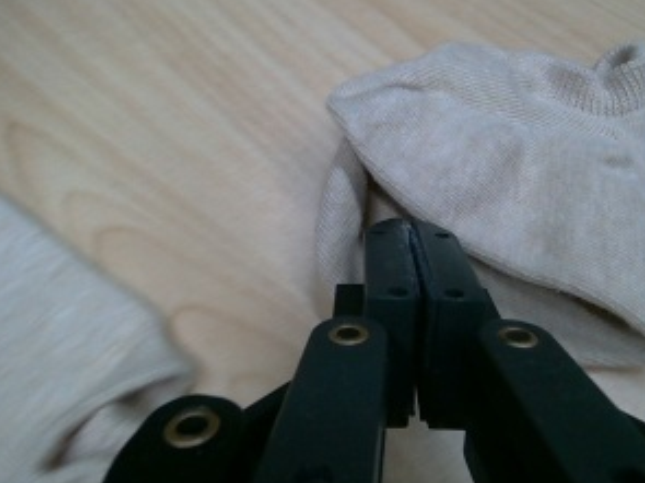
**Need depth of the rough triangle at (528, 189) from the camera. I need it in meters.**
0.103 m

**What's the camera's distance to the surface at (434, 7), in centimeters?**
16.4 cm

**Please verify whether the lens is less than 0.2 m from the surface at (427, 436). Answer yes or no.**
yes

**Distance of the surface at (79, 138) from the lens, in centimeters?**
13.7 cm

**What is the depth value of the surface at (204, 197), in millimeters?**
127 mm

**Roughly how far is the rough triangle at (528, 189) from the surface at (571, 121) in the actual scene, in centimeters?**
3.2 cm

